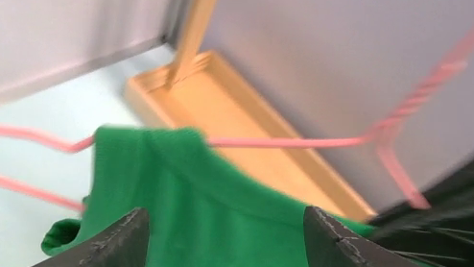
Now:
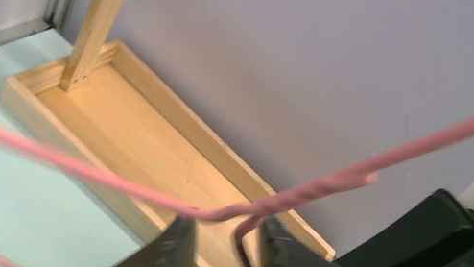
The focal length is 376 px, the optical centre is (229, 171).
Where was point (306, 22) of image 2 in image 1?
[363, 21]
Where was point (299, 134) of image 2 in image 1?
[363, 124]
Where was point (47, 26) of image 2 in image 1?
[162, 42]
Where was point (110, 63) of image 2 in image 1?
[205, 69]
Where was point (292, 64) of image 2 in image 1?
[353, 60]
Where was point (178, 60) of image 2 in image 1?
[259, 62]
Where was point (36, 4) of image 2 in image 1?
[154, 26]
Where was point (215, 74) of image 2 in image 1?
[289, 73]
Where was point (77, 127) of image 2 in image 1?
[176, 117]
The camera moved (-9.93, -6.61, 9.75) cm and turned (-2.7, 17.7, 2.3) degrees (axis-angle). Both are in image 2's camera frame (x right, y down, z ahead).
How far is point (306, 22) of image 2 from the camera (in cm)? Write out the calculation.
Match in image 1: (363, 21)
Lens distortion: small
Without the rotation = (363, 21) rotated by (2.7, -17.7, -2.3) degrees = (237, 6)
Parallax in x = 237 - 306 = -69 px
Pixels from centre = 237 - 229 = 8 px
Depth = (focal length * move right - pixels from centre * move ahead) / parallax = (376 * (-9.93) - 8 * 9.75) / (-69) = (-3733.68 - 78) / (-69) = -3811.68 / (-69) = 55.2 cm
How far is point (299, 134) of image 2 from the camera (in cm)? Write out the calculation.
Match in image 1: (363, 124)
Lens distortion: small
Without the rotation = (363, 124) rotated by (2.7, -17.7, -2.3) degrees = (240, 106)
Parallax in x = 240 - 299 = -59 px
Pixels from centre = 240 - 229 = 11 px
Depth = (focal length * move right - pixels from centre * move ahead) / parallax = (376 * (-9.93) - 11 * 9.75) / (-59) = (-3733.68 - 107.25) / (-59) = -3840.93 / (-59) = 65.1 cm
